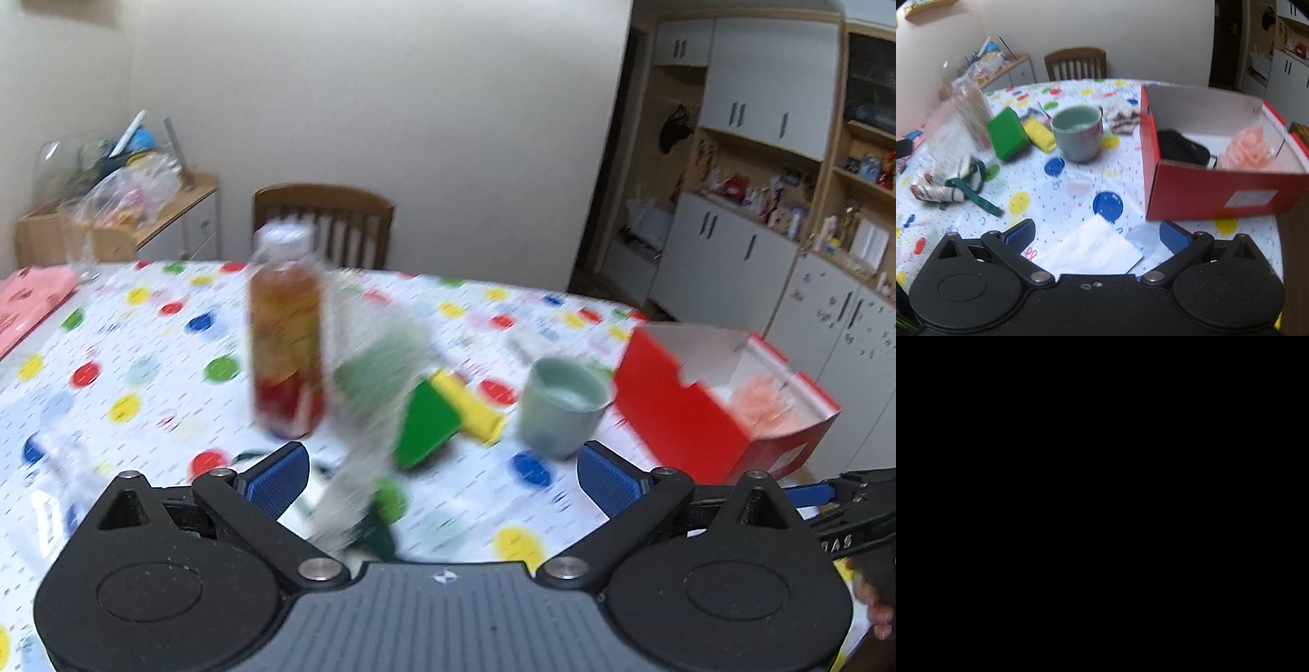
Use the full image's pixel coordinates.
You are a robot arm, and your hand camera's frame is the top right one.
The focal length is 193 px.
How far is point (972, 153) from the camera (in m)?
0.350
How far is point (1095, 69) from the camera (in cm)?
112.1
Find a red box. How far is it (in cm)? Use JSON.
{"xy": [1218, 189], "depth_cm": 17.8}
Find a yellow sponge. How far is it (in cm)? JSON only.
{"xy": [1041, 134], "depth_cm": 36.7}
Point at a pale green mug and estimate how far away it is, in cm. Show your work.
Location: (1078, 137)
Endpoints: (1053, 134), (1103, 132)
Size in the image = √((1103 − 1053)² + (134 − 132)²) = 50 px
Physical size ≈ 8.0 cm
Distance from the camera = focal length × physical size ÷ size in the image = 193 × 8.0 ÷ 50 = 30.9 cm
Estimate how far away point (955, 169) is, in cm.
30.8
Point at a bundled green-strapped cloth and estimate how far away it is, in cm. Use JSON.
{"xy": [952, 186], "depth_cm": 28.4}
